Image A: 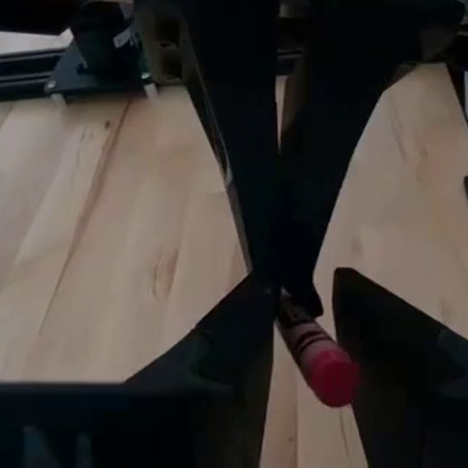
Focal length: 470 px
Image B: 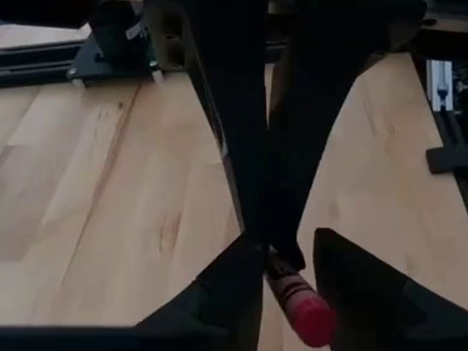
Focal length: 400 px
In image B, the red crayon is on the right.
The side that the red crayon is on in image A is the right.
